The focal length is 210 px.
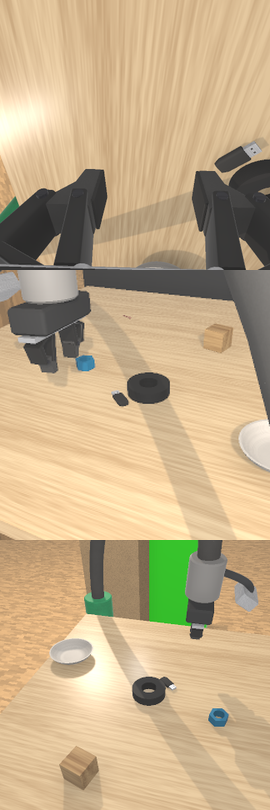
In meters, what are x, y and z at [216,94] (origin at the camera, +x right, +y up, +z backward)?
(0.069, 0.034, -0.174)

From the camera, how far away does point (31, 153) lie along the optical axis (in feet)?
0.799

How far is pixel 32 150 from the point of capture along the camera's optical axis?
0.789 feet

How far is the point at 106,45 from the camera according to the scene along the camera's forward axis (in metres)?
0.168

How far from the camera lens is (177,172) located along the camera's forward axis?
225mm

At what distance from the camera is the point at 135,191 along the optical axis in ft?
0.823

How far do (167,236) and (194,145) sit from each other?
0.160 m

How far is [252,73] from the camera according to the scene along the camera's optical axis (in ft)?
0.527

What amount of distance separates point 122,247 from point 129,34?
0.299m

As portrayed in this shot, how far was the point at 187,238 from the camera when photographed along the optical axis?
28.5 centimetres

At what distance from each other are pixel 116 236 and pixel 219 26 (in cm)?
29.2

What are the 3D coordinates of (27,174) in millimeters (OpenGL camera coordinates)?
(-133, -49, -263)

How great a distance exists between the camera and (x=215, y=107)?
0.592ft

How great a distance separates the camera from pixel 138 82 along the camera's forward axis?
0.179 metres

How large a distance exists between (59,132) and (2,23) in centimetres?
10.2

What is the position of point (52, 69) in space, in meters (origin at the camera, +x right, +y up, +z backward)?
(-0.071, 0.057, -0.186)
